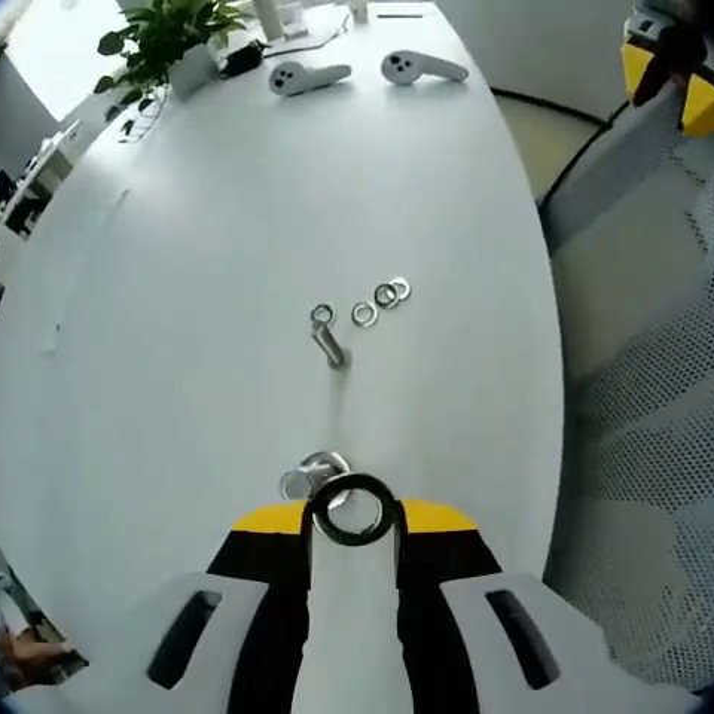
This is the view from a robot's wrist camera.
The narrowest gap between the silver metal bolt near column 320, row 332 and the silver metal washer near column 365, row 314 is 3 centimetres.
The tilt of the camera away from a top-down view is 19 degrees.
